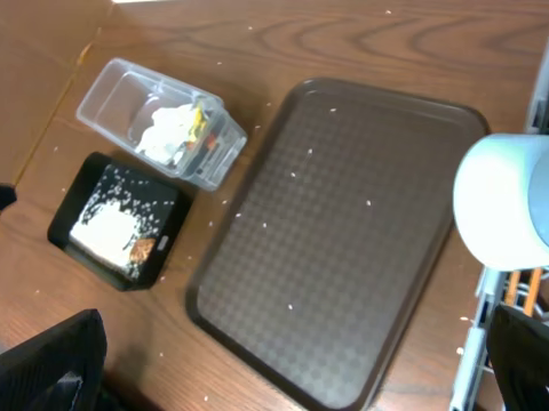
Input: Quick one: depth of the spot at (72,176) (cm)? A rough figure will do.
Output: 80
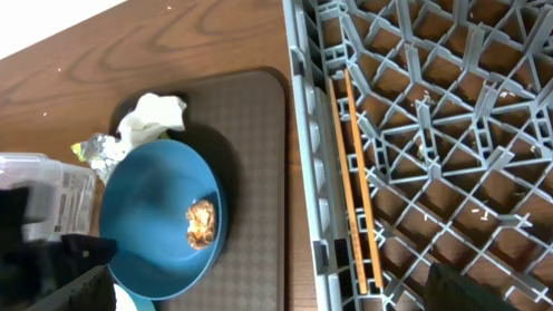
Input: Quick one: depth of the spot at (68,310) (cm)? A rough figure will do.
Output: 7
